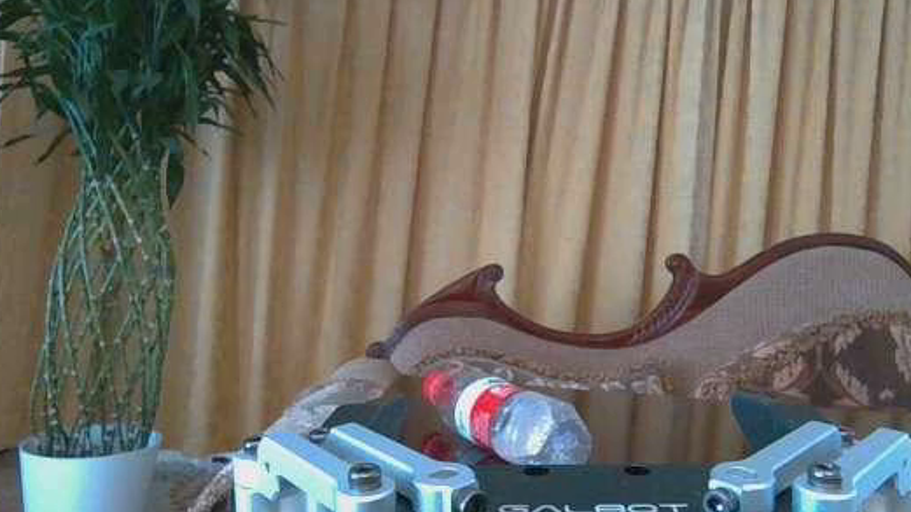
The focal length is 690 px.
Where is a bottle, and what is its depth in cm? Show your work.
Position in the image: (530, 428)
Edge pixels: (488, 447), (523, 389)
Size in the image = √((523 - 488)² + (447 - 389)²) = 68 px
Physical size ≈ 5.7 cm
Distance = focal length · physical size / size in the image = 690 · 5.7 / 68 = 57.8 cm
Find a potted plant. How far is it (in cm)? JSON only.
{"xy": [132, 37], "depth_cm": 172.9}
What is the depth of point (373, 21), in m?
2.519
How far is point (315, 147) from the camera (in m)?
2.516
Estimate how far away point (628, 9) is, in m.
2.587
